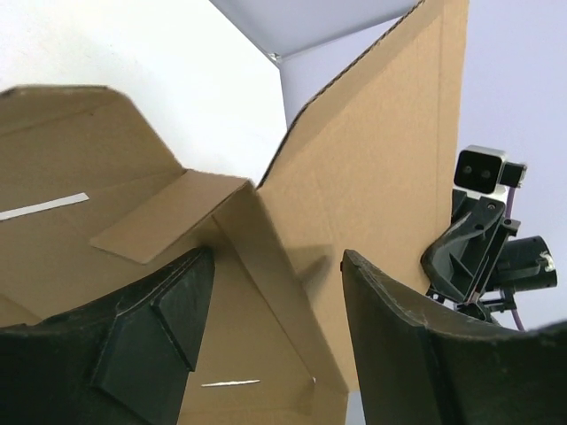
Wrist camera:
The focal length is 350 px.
What depth does the camera see the point at x=176, y=67 at?
0.460 m
Work out how far the point at x=151, y=41 is from the camera's viewpoint.
0.425 m
distance the point at x=375, y=54 and the point at x=212, y=199
0.092 m
Ranking the point at x=375, y=54 and the point at x=260, y=158 by distance from the camera, which comes out farther?
the point at x=260, y=158
What's the camera's distance to the point at x=212, y=199?
0.112 m
I'd like to know the distance between the point at x=260, y=158 and the point at x=461, y=55.
0.478 m
How far do you reckon the point at x=294, y=367 is from the point at x=151, y=41?
0.410 m
